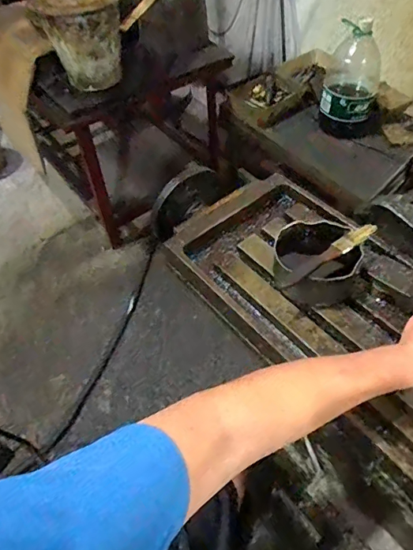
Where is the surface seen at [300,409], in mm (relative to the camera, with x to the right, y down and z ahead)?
(77, 108, 371)

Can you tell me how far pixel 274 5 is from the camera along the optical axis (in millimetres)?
1865

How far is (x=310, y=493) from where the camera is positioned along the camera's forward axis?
23.96 inches

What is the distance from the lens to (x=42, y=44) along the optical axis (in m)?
1.34

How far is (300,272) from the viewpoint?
526 mm

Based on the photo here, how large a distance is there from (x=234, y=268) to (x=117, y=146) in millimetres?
1414

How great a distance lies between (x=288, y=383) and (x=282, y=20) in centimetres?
200.2

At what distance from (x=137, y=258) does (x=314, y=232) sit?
48.92 inches

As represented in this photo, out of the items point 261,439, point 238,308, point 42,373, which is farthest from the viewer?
point 42,373

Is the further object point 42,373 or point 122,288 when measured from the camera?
point 122,288

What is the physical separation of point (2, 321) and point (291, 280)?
53.39 inches

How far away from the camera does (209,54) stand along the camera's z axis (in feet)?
5.23

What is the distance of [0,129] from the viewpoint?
6.478 ft

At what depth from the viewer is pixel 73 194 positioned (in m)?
2.08

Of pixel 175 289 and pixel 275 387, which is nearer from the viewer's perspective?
pixel 275 387

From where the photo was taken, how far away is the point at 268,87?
5.097ft

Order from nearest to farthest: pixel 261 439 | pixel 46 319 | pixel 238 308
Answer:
1. pixel 261 439
2. pixel 238 308
3. pixel 46 319

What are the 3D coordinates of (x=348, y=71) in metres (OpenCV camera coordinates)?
(0.480, -0.688, 1.405)

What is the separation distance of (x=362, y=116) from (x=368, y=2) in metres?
0.55

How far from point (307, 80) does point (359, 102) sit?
1.453 feet

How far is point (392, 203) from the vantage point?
64.6cm

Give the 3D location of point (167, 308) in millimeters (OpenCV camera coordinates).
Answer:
(-139, 112, 1596)

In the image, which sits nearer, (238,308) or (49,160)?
(238,308)
